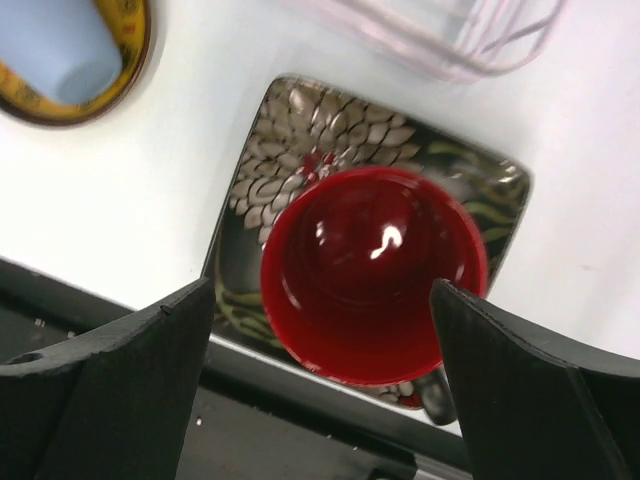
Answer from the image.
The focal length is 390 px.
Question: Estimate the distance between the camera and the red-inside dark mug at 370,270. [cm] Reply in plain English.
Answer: 27.7cm.

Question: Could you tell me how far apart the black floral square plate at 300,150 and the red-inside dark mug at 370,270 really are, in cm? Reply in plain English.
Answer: 9.7cm or so.

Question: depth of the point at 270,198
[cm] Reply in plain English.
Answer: 28.4cm from the camera.

